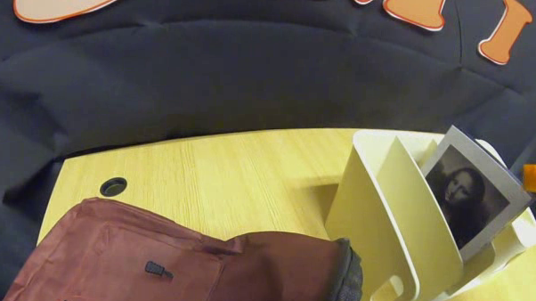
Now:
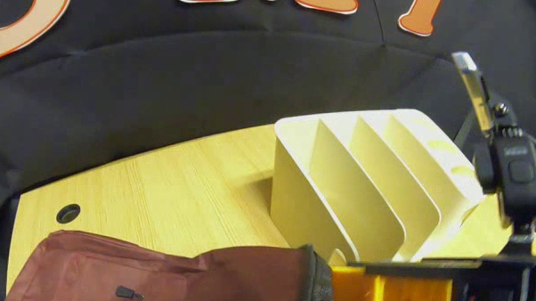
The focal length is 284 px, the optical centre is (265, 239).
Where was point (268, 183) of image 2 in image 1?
[329, 190]
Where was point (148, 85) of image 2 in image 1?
[220, 68]
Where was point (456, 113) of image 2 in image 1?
[511, 145]
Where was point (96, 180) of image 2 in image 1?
[147, 157]
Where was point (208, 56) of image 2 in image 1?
[288, 49]
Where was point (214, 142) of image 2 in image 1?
[275, 138]
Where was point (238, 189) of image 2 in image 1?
[294, 190]
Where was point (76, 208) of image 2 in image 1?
[122, 183]
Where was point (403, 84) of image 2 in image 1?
[469, 108]
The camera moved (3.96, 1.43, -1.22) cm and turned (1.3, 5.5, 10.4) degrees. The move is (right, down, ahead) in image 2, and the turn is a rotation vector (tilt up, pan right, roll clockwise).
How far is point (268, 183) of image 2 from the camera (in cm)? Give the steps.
Match in image 1: (329, 190)
Lens distortion: too large to triangulate
Estimated depth ~ 57.6 cm
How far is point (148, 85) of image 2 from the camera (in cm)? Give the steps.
Match in image 1: (220, 68)
Lens distortion: too large to triangulate
Estimated depth ~ 42.7 cm
